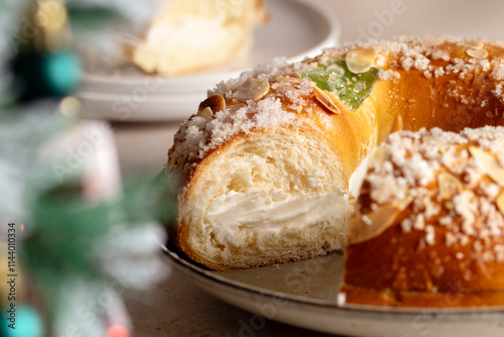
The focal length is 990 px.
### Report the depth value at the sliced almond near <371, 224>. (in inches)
Approximately 12.3 in.

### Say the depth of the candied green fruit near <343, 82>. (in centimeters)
38.5 cm.

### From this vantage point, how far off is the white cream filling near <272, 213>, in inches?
13.9 in or so.

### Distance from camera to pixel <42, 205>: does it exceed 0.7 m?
No

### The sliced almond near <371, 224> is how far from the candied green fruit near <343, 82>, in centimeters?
I'd say 9.0 cm.

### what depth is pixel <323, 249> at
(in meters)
Looks like 0.363 m.

